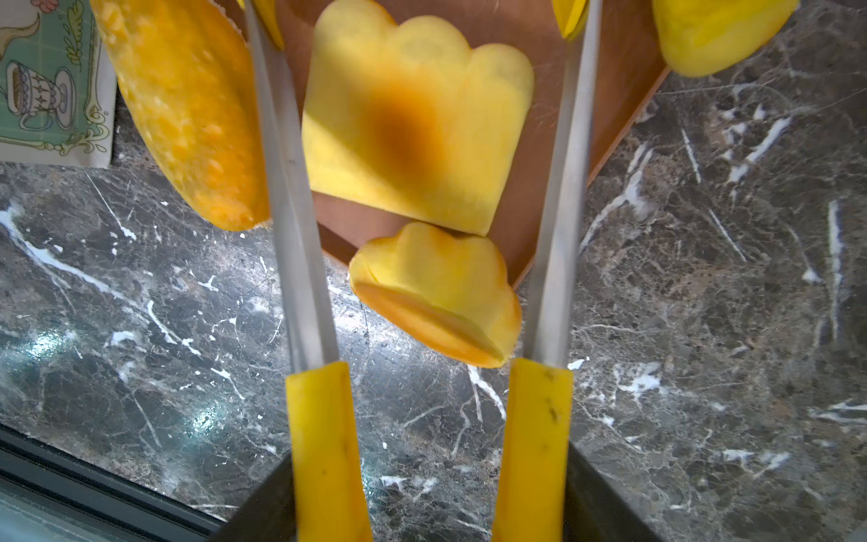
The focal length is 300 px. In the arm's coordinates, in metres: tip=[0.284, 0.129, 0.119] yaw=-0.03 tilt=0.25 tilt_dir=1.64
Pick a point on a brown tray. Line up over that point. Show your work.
Brown tray: pixel (519, 23)
Where the gripper would land: (438, 313)
Error right in the picture ≈ 0.041 m
Error up in the picture ≈ 0.152 m
Picture right, in the arm's axes = (cos(yaw), sin(yaw)) = (cos(-0.03), sin(-0.03)) = (1.000, -0.030)
Picture up, in the arm's axes = (-sin(yaw), cos(yaw)) = (0.030, 1.000)
Move = error right × picture right + error up × picture up = 0.041 × (1.000, -0.030) + 0.152 × (0.030, 1.000) = (0.046, 0.151) m
New position = tip + move = (0.284, 0.129) + (0.046, 0.151) = (0.330, 0.280) m
Length of the move = √(0.046² + 0.151²) = 0.158 m
Lined up before moving (within 0.02 m)? 0.158 ≥ 0.02, so no
